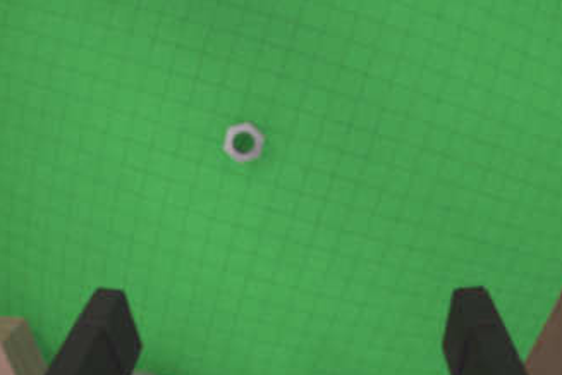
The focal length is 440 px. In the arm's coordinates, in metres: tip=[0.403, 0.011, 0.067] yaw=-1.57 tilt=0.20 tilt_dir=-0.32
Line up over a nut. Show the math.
Nut: pixel (236, 150)
Going straight down, the gripper lands at: (286, 220)
Gap right in the picture ≈ -0.021 m
Gap up in the picture ≈ 0.035 m
Picture right, in the arm's axes = (cos(yaw), sin(yaw)) = (cos(-1.57), sin(-1.57)) = (0.001, -1.000)
Picture up, in the arm's axes = (-sin(yaw), cos(yaw)) = (1.000, 0.001)
Move = gap right × picture right + gap up × picture up = -0.021 × (0.001, -1.000) + 0.035 × (1.000, 0.001) = (0.035, 0.021) m
Goal = tip + move = (0.403, 0.011) + (0.035, 0.021) = (0.438, 0.032) m
Distance to move = √(0.035² + 0.021²) = 0.041 m
Lined up to begin with (within 0.02 m)? 0.041 ≥ 0.02, so no
